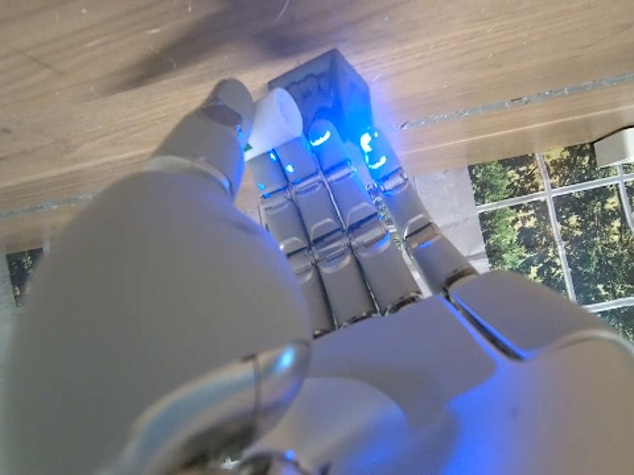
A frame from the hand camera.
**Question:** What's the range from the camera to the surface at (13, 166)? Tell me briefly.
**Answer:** Somewhere near 29.3 centimeters.

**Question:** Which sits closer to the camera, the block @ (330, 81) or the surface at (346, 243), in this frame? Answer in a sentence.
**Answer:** The closer one is the surface at (346, 243).

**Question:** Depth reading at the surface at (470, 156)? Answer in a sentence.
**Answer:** It's about 45.8 centimeters away.

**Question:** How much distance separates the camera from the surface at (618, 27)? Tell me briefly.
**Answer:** Close to 18.1 centimeters.

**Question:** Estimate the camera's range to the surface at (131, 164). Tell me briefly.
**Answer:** Roughly 31.8 centimeters.

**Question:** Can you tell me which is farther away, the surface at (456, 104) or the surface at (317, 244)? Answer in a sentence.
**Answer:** It would be the surface at (456, 104).

